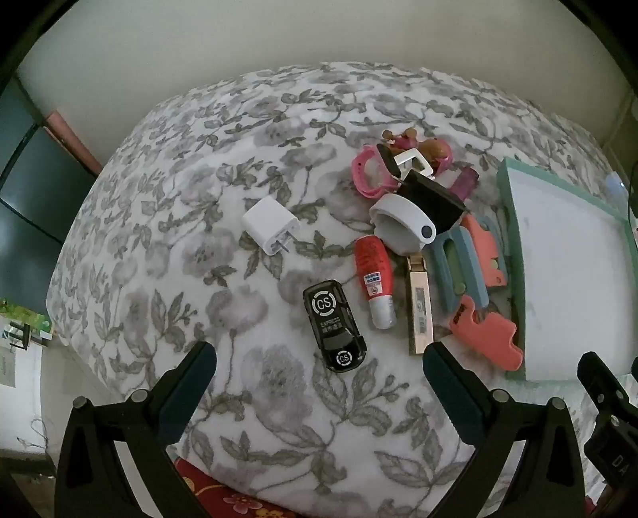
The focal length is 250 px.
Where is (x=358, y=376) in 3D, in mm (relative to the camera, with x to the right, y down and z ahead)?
(31, 79, 176)

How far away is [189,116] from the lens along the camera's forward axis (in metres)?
0.39

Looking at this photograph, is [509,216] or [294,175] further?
[294,175]

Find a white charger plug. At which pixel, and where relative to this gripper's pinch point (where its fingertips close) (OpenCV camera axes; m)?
(269,226), offset (-0.042, -0.076, 0.078)

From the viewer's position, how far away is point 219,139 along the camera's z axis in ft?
1.06

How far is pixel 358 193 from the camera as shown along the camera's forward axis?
0.23 meters

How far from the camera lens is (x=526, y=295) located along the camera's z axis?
5.79 inches

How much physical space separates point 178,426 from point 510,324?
0.20 m

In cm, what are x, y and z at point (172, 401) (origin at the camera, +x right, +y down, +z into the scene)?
(-5.0, 4.4, 6.5)

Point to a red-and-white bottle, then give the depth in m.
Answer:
(373, 279), 0.182 m

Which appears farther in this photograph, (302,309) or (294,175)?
(294,175)

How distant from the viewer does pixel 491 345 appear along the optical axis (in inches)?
5.33

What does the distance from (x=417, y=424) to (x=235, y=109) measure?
51.6 cm

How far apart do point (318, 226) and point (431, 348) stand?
0.528ft

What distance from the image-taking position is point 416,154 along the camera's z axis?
0.21m

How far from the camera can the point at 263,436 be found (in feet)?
0.55

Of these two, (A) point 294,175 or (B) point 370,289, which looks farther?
(A) point 294,175

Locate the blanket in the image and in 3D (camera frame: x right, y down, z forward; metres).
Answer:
(199,238), at (-0.134, -0.040, 0.252)

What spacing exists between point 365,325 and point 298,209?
0.13 m

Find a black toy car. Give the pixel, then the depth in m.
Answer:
[334, 330], 0.169 m

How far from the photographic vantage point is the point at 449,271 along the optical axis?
0.17m

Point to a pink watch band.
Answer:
[368, 175]
